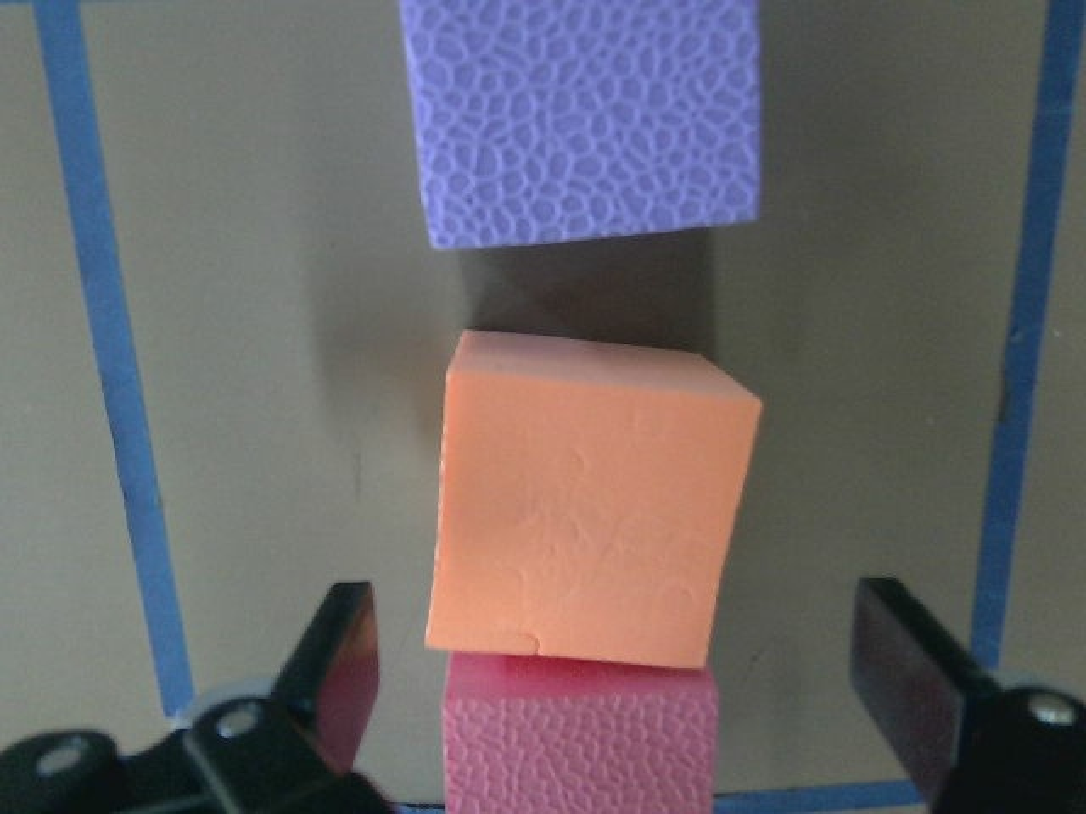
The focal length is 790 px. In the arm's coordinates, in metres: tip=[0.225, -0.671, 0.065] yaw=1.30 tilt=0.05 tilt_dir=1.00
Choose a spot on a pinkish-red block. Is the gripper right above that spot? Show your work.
Pinkish-red block: pixel (548, 736)
Where the gripper would land: (612, 588)
Gap right in the image ≈ -0.013 m
Gap up in the image ≈ -0.036 m
Image right, in the arm's axes = (cos(yaw), sin(yaw)) = (cos(1.30), sin(1.30)) = (0.267, 0.964)
Image up, in the arm's axes = (-sin(yaw), cos(yaw)) = (-0.964, 0.267)
Move = gap right × image right + gap up × image up = -0.013 × (0.267, 0.964) + (-0.036) × (-0.964, 0.267) = (0.031, -0.022) m
New position = tip + move = (0.225, -0.671) + (0.031, -0.022) = (0.256, -0.693) m
Distance to move = √(0.031² + (-0.022)²) = 0.038 m
Lined up (within 0.02 m)? 0.038 ≥ 0.02, so no
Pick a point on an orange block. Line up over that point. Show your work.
Orange block: pixel (598, 457)
Where the gripper would land: (612, 588)
Gap right in the image ≈ -0.003 m
Gap up in the image ≈ 0.028 m
Image right, in the arm's axes = (cos(yaw), sin(yaw)) = (cos(1.30), sin(1.30)) = (0.267, 0.964)
Image up, in the arm's axes = (-sin(yaw), cos(yaw)) = (-0.964, 0.267)
Move = gap right × image right + gap up × image up = -0.003 × (0.267, 0.964) + 0.028 × (-0.964, 0.267) = (-0.028, 0.005) m
New position = tip + move = (0.225, -0.671) + (-0.028, 0.005) = (0.197, -0.666) m
Distance to move = √((-0.028)² + 0.005²) = 0.028 m
Lined up to begin with (within 0.02 m)? 0.028 ≥ 0.02, so no
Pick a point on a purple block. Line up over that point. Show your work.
Purple block: pixel (574, 119)
Where the gripper would land: (612, 588)
Gap right in the image ≈ -0.007 m
Gap up in the image ≈ 0.090 m
Image right, in the arm's axes = (cos(yaw), sin(yaw)) = (cos(1.30), sin(1.30)) = (0.267, 0.964)
Image up, in the arm's axes = (-sin(yaw), cos(yaw)) = (-0.964, 0.267)
Move = gap right × image right + gap up × image up = -0.007 × (0.267, 0.964) + 0.090 × (-0.964, 0.267) = (-0.089, 0.017) m
New position = tip + move = (0.225, -0.671) + (-0.089, 0.017) = (0.136, -0.654) m
Distance to move = √((-0.089)² + 0.017²) = 0.091 m
Lined up to begin with (within 0.02 m)? 0.091 ≥ 0.02, so no
